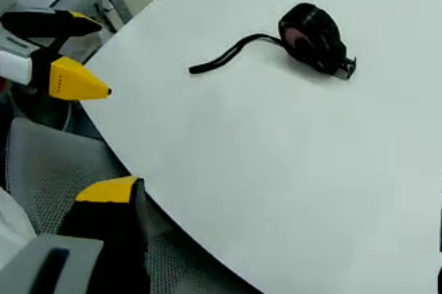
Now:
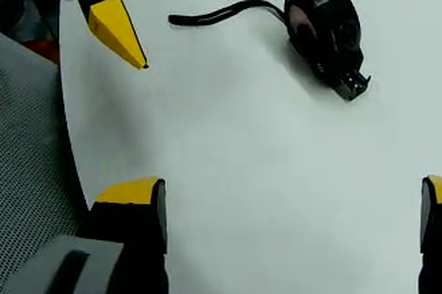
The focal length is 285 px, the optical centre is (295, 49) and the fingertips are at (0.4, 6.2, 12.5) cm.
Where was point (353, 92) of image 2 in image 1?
[348, 72]
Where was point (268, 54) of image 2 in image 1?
[277, 69]
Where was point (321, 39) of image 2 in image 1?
[316, 44]
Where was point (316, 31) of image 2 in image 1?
[310, 40]
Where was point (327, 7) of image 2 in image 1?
[312, 21]
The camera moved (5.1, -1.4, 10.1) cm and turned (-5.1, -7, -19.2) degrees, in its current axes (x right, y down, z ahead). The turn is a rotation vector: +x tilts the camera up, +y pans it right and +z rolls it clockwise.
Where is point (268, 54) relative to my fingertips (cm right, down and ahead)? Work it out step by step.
In image 1: (277, 69)
Lens distortion: small
With the camera's turn undone = (277, 69) rotated by (5.1, 7, 19.2) degrees = (310, 43)
Shift in x = 310 - 268 = 42 px
Pixels from centre = 310 - 295 = 15 px
Depth = (focal length * move right - pixels from centre * move ahead) / shift = (285 * 5.1 - 15 * 10.1) / 42 = (1453.5 - 151.5) / 42 = 1302 / 42 = 31.0 cm
Right of the camera = (x - centre x) * depth / focal length = (268 - 295) * 31.0 / 285 = -2.9 cm
Down from the camera = (y - centre y) * depth / focal length = (54 - 49) * 31.0 / 285 = 0.5 cm
Offset = (right, down, depth) - fingertips = (-2.9, 0.5, 31.0) - (0.4, 6.2, 12.5) = (-3.3, -5.7, 18.5) cm
Is that point where the fingertips would close? no
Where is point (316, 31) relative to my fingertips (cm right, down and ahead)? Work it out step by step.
In image 1: (310, 40)
Lens distortion: small
With the camera's turn undone = (310, 40) rotated by (5.1, 7, 19.2) degrees = (351, 26)
Shift in x = 351 - 316 = 35 px
Pixels from centre = 351 - 295 = 56 px
Depth = (focal length * move right - pixels from centre * move ahead) / shift = (285 * 5.1 - 56 * 10.1) / 35 = (1453.5 - 565.6) / 35 = 887.9 / 35 = 25.4 cm
Right of the camera = (x - centre x) * depth / focal length = (316 - 295) * 25.4 / 285 = 1.9 cm
Down from the camera = (y - centre y) * depth / focal length = (31 - 49) * 25.4 / 285 = -1.6 cm
Offset = (right, down, depth) - fingertips = (1.9, -1.6, 25.4) - (0.4, 6.2, 12.5) = (1.5, -7.8, 12.9) cm
Is that point where the fingertips would close? no
